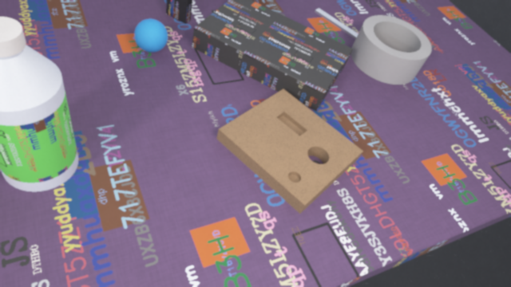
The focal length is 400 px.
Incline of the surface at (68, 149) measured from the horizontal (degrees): 90°
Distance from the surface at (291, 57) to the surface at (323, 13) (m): 0.20 m
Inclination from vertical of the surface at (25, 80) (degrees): 34°
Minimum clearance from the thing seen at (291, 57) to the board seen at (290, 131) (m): 0.01 m
